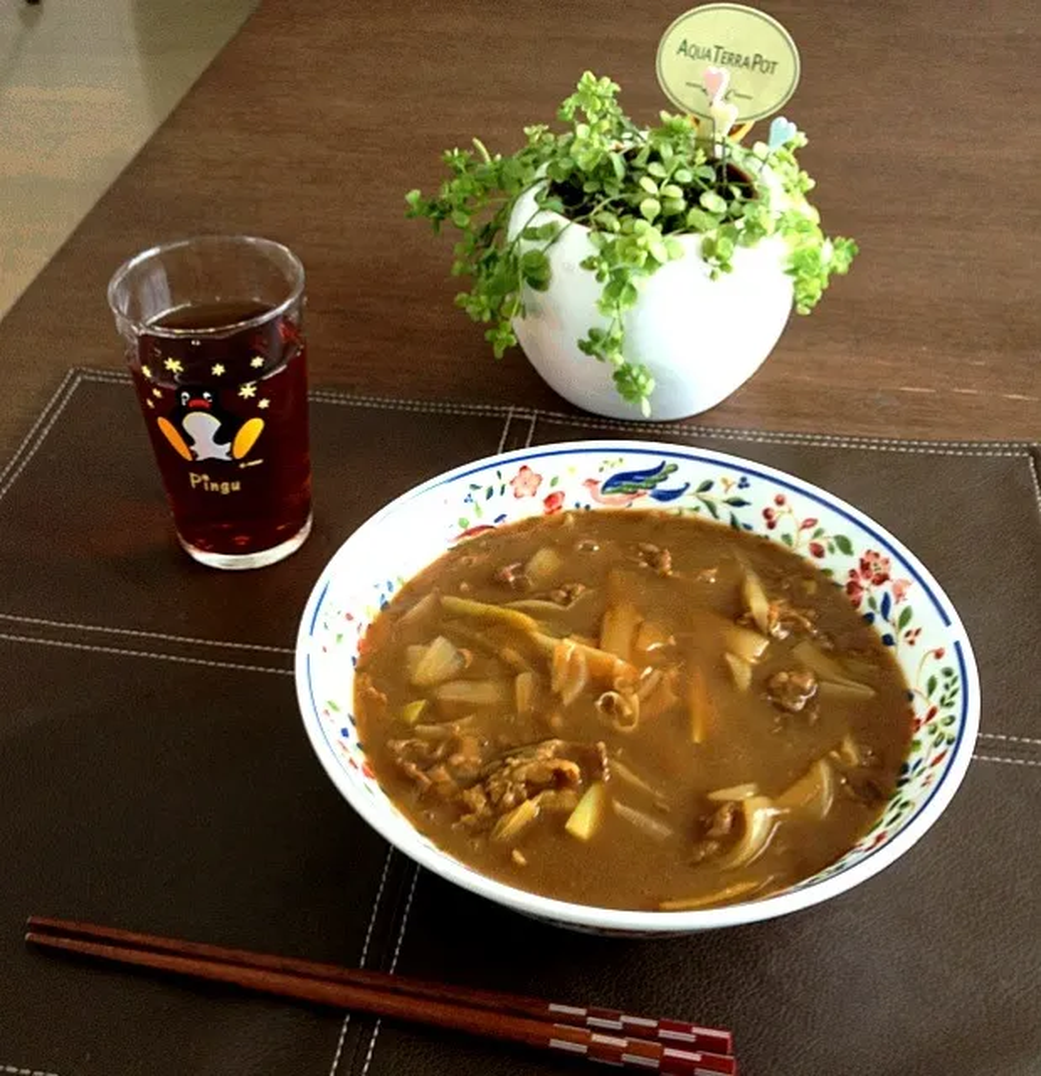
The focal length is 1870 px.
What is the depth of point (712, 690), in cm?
59.4
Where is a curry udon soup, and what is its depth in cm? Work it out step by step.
Location: (633, 712)
Edge pixels: (360, 681), (905, 742)
Size in the image = √((905 - 360)² + (742 - 681)²) = 548 px
True size ≈ 17.3 cm
Distance from the camera = focal length × true size / size in the image = 1870 × 17.3 / 548 = 59.0 cm
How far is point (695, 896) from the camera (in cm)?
53.9
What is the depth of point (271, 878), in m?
0.578
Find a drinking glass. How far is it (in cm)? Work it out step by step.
Location: (222, 390)
Edge pixels: (195, 239), (253, 565)
Size in the image = √((253 - 195)² + (565 - 239)²) = 331 px
True size ≈ 11.8 cm
Distance from the camera = focal length × true size / size in the image = 1870 × 11.8 / 331 = 66.7 cm
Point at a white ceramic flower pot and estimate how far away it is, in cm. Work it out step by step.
Location: (658, 328)
Edge pixels: (517, 321), (786, 321)
Size in the image = 786 - 517 = 269 px
True size ≈ 10.2 cm
Distance from the camera = focal length × true size / size in the image = 1870 × 10.2 / 269 = 70.9 cm
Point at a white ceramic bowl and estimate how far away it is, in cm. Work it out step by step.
Location: (675, 491)
Edge pixels: (311, 597), (977, 678)
Size in the image = √((977 - 311)² + (678 - 597)²) = 671 px
True size ≈ 21.9 cm
Distance from the camera = focal length × true size / size in the image = 1870 × 21.9 / 671 = 61.0 cm
